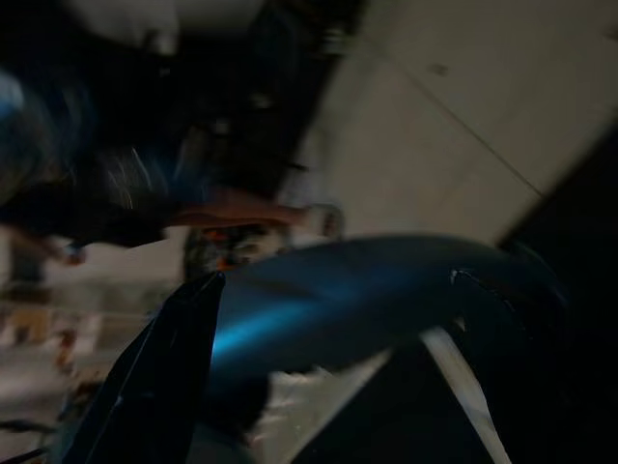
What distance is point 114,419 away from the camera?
0.064 meters

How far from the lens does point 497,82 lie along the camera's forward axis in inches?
33.39

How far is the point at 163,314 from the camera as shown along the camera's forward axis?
0.084m

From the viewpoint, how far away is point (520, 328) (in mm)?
85

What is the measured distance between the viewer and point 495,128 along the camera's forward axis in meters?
0.835

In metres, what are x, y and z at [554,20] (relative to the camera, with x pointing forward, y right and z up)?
(0.805, 0.508, 0.428)

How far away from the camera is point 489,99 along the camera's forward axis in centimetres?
85.6

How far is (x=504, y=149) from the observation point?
2.681 feet

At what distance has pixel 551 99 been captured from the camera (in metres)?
0.789

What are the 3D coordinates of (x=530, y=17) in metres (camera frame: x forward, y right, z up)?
(0.830, 0.472, 0.448)

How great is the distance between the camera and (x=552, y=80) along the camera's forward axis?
794 millimetres

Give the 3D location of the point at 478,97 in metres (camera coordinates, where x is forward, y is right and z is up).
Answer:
(0.875, 0.381, 0.294)
